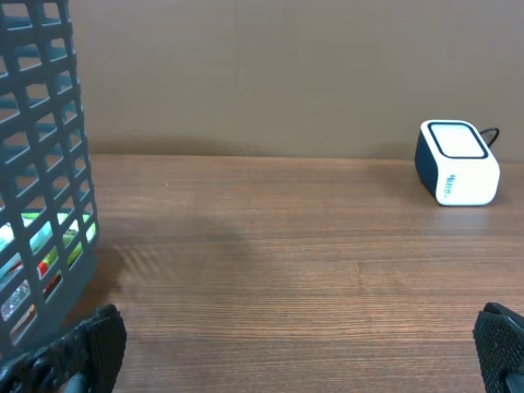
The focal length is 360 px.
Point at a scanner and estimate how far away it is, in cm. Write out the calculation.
Position in the image: (456, 164)
Edge pixels: (415, 163), (498, 163)
Size in the image = 498 − 415 = 83 px
Physical size ≈ 11.4 cm
Distance = focal length × physical size / size in the image = 360 × 11.4 / 83 = 49.4 cm
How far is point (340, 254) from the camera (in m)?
0.397
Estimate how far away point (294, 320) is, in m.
0.315
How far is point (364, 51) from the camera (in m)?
0.552
